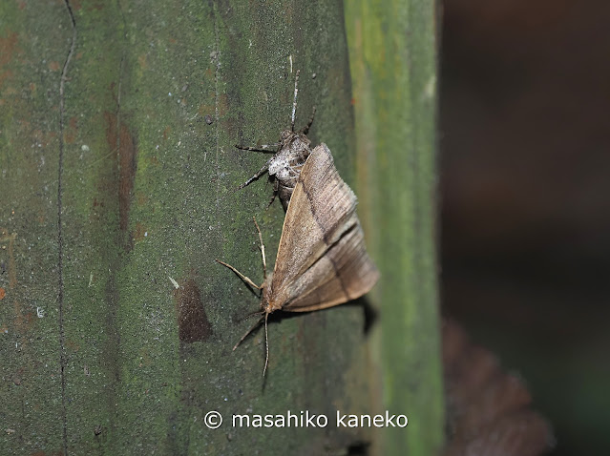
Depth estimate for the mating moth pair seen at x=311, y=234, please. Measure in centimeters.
Looking through the camera, the mating moth pair seen at x=311, y=234 is about 8.5 cm away.
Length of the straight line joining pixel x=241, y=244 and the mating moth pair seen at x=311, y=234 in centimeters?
The 3D distance between pixel x=241, y=244 and the mating moth pair seen at x=311, y=234 comes to 1.1 cm.
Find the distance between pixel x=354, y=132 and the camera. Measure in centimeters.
The range from the camera to pixel x=354, y=132 is 8.6 cm.
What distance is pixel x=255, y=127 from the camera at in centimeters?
Pixel x=255, y=127 has a depth from the camera of 7.4 cm.
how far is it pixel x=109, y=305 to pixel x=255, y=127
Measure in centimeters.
Between pixel x=109, y=305 and pixel x=255, y=127, the distance is 1.8 cm.
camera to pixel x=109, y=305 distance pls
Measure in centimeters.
From the lens, pixel x=109, y=305 is about 6.9 cm away.
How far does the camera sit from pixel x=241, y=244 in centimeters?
Looking through the camera, pixel x=241, y=244 is about 7.6 cm away.
